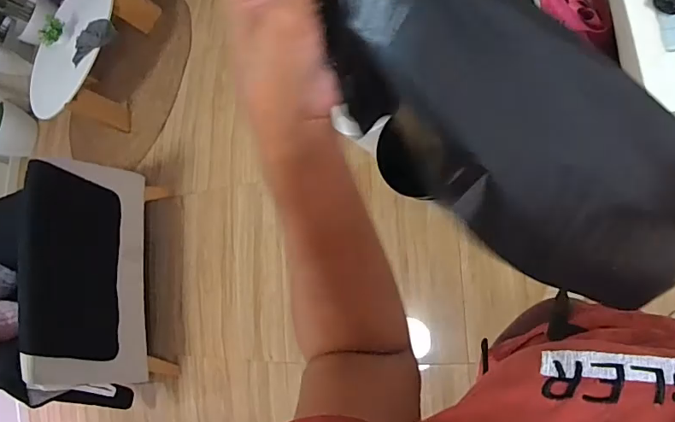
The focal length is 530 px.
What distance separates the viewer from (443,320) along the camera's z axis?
1.435m

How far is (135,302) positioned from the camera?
1.739 m

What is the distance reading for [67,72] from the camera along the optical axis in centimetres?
193.7

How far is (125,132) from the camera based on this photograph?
7.253 feet

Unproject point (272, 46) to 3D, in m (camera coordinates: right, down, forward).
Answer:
(-0.032, -0.075, 0.237)

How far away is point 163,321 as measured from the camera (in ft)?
6.499

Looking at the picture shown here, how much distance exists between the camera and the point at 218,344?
177.8cm

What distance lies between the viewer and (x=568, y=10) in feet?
3.012

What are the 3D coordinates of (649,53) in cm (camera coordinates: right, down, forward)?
(29.6, -15.2, 42.6)

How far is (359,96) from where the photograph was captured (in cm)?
27.6

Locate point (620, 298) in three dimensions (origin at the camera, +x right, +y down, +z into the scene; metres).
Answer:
(0.211, 0.072, 0.356)

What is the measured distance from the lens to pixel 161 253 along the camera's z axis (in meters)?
1.995
